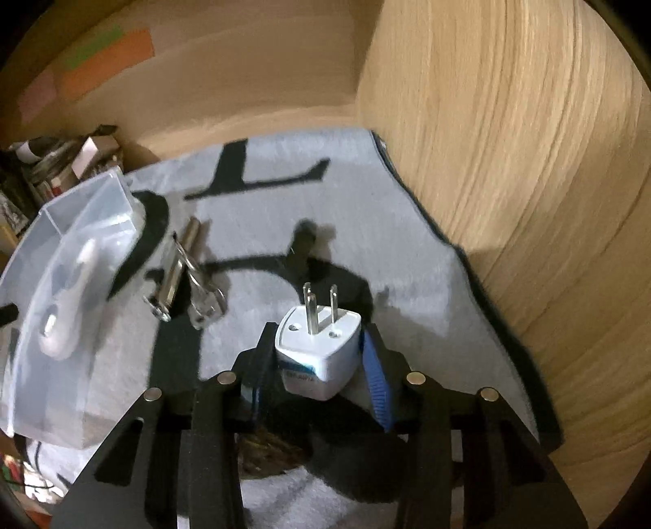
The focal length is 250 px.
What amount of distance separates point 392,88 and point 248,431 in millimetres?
287

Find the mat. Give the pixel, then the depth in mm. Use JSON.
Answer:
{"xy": [366, 244], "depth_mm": 180}

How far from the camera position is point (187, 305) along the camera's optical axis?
0.154 m

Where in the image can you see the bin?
(28,390)

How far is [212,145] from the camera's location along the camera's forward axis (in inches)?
12.40

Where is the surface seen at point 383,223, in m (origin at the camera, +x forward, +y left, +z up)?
(0.194, -0.051, 0.038)

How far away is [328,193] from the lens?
22.7 centimetres

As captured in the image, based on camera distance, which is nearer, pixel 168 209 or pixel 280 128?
pixel 168 209

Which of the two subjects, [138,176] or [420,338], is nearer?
[420,338]

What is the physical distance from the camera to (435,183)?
0.174m

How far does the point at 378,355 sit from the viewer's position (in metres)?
0.091

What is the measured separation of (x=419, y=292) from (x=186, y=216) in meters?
0.217

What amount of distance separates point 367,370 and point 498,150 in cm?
13.3

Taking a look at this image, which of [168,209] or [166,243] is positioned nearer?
[166,243]

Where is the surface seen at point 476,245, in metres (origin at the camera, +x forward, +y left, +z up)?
(0.138, -0.102, 0.016)

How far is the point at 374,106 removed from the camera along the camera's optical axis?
25.6 centimetres

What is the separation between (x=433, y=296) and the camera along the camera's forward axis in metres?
0.143

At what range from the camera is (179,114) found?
11.37 inches

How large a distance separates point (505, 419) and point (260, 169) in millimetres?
296

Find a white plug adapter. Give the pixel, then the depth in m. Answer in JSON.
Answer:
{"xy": [317, 350], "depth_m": 0.099}
